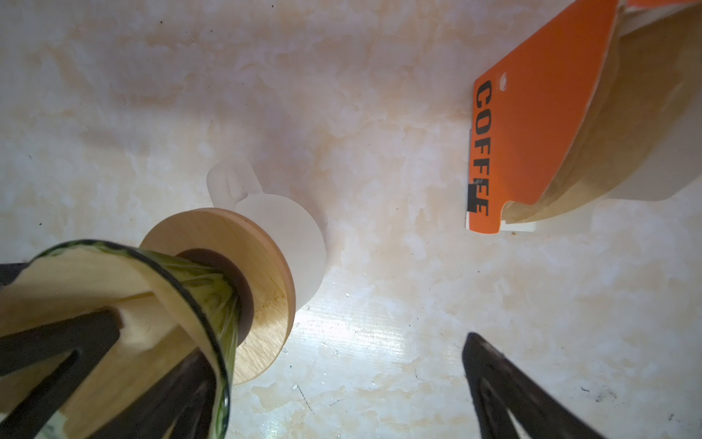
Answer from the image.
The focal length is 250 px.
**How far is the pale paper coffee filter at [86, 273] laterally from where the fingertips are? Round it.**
Left 4 inches

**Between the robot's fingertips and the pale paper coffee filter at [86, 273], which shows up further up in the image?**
The pale paper coffee filter at [86, 273]

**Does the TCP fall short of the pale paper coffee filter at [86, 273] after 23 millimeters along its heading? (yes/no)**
No

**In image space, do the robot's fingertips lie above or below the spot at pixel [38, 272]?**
Below

